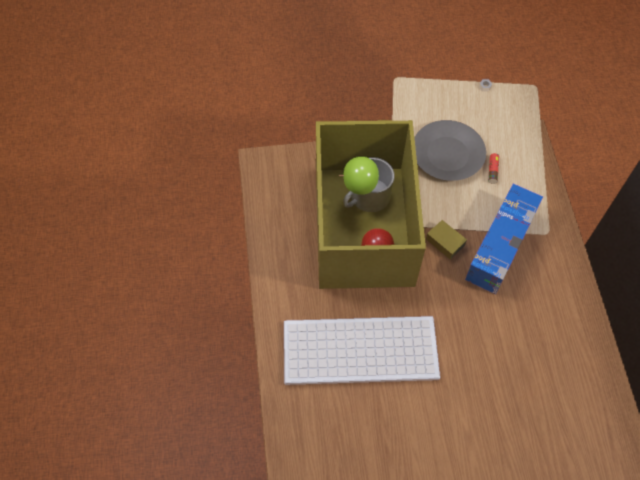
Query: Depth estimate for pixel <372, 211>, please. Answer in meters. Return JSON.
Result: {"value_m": 1.69}
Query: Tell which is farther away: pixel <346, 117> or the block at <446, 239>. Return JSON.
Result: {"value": "pixel <346, 117>"}
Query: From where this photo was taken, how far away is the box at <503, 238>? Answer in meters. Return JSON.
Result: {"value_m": 1.58}
